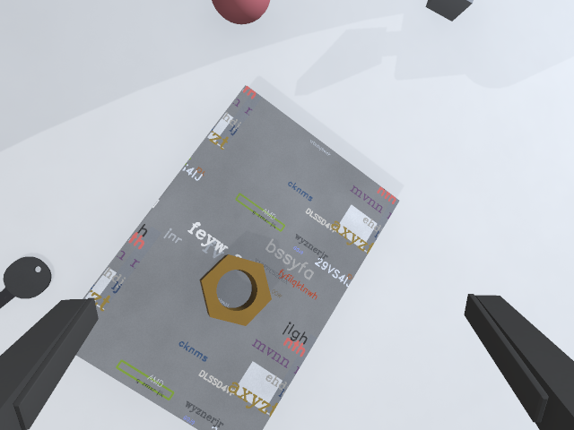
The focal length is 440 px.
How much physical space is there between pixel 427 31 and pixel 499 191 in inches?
5.76

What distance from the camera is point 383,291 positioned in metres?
0.329

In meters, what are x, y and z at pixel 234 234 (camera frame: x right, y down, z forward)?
(-0.035, 0.013, 0.288)

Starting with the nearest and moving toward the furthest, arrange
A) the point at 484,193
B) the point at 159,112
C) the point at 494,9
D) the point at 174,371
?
the point at 174,371
the point at 159,112
the point at 484,193
the point at 494,9

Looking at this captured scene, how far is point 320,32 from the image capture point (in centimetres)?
34.2

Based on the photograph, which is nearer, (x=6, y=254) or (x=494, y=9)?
(x=6, y=254)

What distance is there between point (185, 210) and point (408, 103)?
0.199 m

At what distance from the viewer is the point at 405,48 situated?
0.359m

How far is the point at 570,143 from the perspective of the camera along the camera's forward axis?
0.390 meters

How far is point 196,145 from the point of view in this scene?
0.307m

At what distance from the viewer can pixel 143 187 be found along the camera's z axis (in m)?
0.295

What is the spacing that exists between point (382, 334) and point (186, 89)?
0.229m

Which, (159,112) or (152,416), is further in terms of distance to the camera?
(159,112)

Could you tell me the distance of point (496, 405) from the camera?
0.341 meters

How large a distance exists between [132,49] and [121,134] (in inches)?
2.42

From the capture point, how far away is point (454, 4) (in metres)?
0.356

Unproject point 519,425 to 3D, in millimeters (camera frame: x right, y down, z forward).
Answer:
(183, 166, 344)
